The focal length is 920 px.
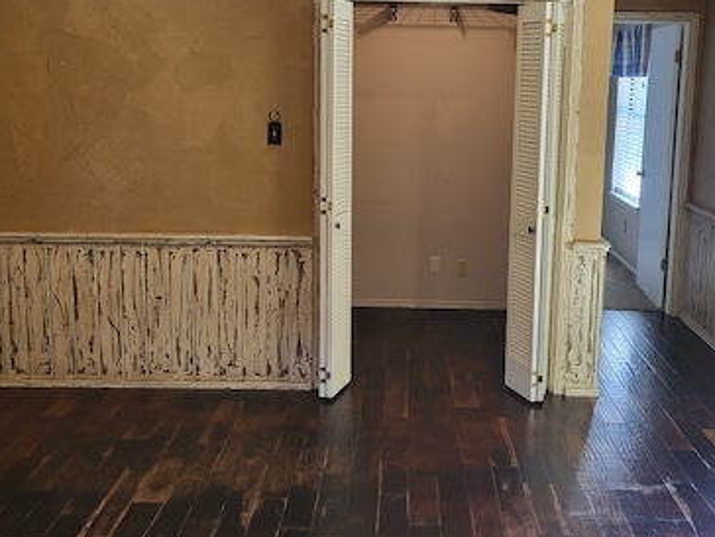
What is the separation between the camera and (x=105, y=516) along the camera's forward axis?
10.9 feet

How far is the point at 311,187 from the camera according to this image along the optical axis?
14.7ft

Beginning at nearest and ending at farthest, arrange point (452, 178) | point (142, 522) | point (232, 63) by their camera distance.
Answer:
1. point (142, 522)
2. point (232, 63)
3. point (452, 178)

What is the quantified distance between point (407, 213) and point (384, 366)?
5.01 ft

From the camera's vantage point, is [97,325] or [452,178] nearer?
[97,325]

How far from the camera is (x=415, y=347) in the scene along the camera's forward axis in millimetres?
5463

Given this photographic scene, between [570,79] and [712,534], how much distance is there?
2.10 meters

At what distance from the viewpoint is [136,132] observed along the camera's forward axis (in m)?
4.48

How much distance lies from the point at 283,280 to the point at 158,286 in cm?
63

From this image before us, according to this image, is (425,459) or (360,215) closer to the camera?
(425,459)

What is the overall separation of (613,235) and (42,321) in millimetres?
5413

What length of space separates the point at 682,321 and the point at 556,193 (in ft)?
7.09

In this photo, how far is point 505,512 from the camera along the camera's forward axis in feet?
11.0

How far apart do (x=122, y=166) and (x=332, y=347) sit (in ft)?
4.42

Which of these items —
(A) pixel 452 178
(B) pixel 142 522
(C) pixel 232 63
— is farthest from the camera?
(A) pixel 452 178

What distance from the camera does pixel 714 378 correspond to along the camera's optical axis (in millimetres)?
4847

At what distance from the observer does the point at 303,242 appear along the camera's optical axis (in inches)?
179

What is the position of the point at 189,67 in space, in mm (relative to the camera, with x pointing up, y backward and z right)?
(949, -4396, -794)

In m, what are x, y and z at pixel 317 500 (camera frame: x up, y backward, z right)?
(-0.87, -3.46, -0.15)

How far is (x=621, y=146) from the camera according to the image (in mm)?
8186

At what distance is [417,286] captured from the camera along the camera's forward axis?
21.0ft

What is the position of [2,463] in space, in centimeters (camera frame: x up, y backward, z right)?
(-79, -378, -143)

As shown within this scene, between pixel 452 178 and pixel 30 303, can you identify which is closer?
pixel 30 303
